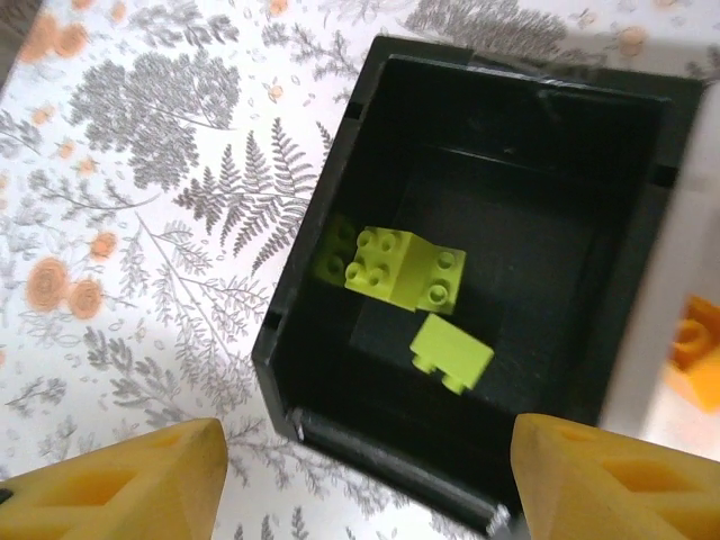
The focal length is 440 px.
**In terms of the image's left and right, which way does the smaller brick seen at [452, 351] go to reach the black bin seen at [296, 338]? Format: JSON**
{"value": "left"}

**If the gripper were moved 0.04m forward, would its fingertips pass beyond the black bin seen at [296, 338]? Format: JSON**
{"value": false}

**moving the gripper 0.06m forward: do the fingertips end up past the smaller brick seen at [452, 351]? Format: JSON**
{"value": false}

